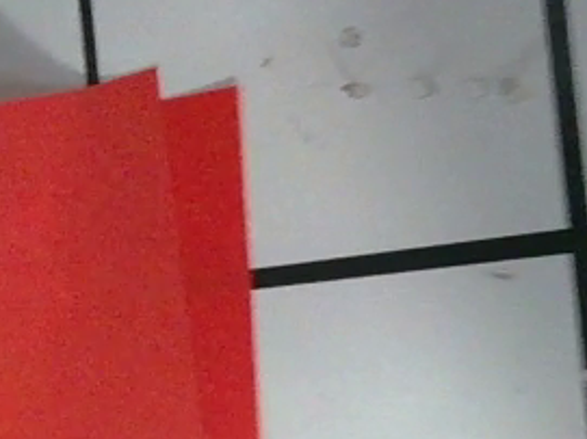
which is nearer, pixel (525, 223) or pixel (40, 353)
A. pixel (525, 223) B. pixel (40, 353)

A

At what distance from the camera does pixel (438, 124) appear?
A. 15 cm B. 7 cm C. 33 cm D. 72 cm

A

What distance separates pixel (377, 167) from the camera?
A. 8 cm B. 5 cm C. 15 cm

C

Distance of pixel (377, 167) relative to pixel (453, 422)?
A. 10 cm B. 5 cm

B

